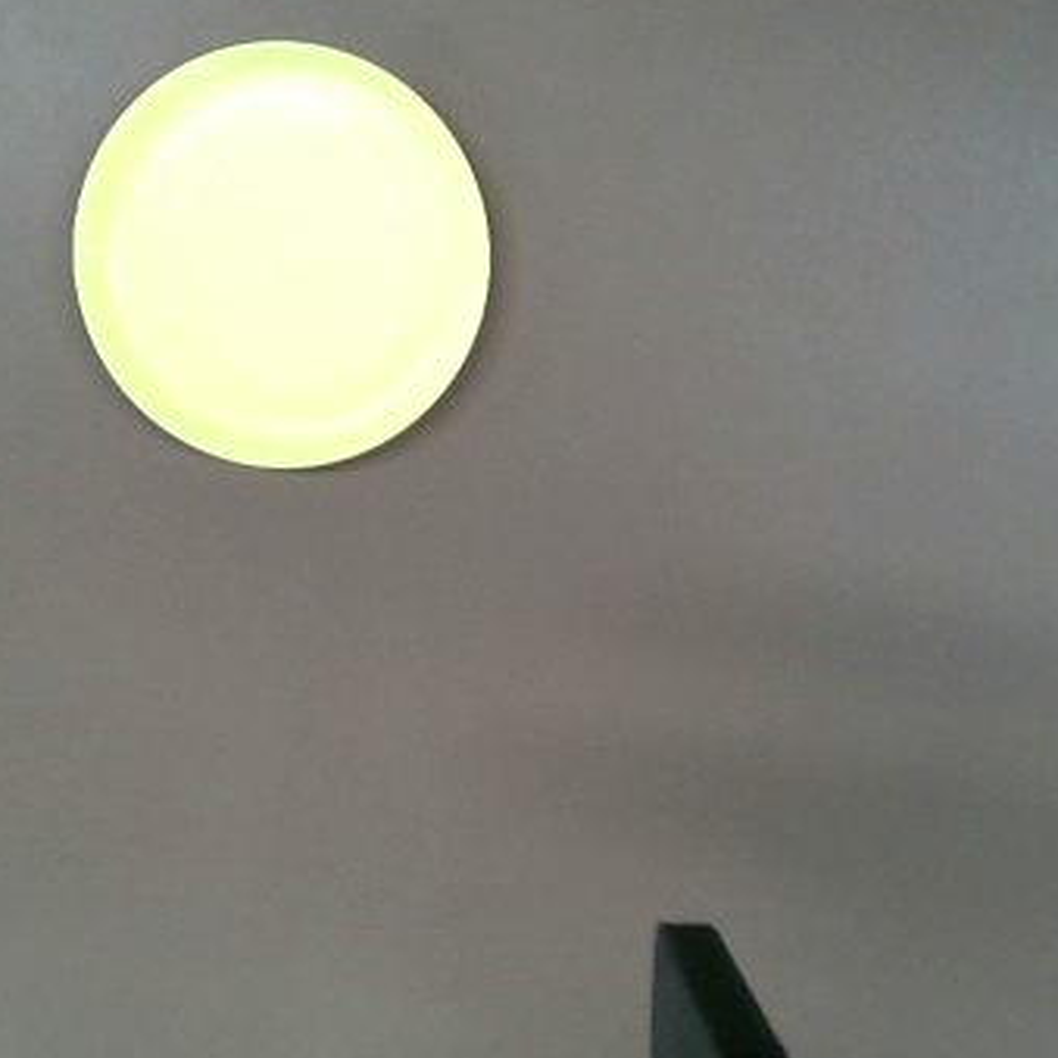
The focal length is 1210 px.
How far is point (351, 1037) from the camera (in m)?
0.622
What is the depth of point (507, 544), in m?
0.569
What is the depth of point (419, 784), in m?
0.594
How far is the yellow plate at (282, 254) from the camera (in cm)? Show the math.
True size ≈ 18.8 cm
Edge pixels: (282, 42), (282, 469)
Size in pixels = 469 − 42 = 427 px
Depth = focal length × true size ÷ size in pixels = 1210 × 18.8 ÷ 427 = 53.3 cm
